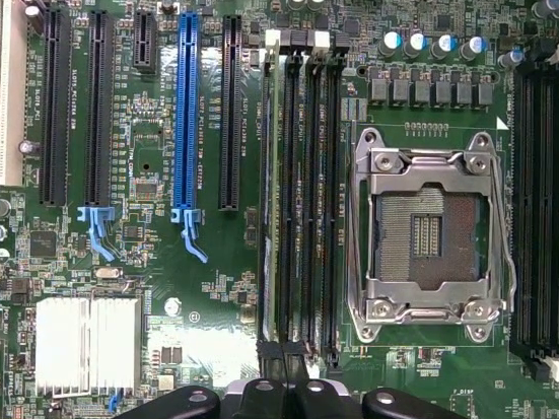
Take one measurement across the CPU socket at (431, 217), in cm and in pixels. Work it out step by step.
Actual span ≈ 8.3 cm
Edge pixels: (431, 150), (431, 324)
Apparent span = 324 − 150 = 174 px
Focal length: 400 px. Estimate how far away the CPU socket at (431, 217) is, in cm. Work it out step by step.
Distance = focal length × actual span / apparent span = 400 × 8.3 / 174 = 19.1 cm
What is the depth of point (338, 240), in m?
0.19
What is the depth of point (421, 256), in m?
0.19
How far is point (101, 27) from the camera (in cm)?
18.2
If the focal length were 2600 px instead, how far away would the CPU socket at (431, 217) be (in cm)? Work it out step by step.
Distance = focal length × actual span / apparent span = 2600 × 8.3 / 174 = 124.0 cm
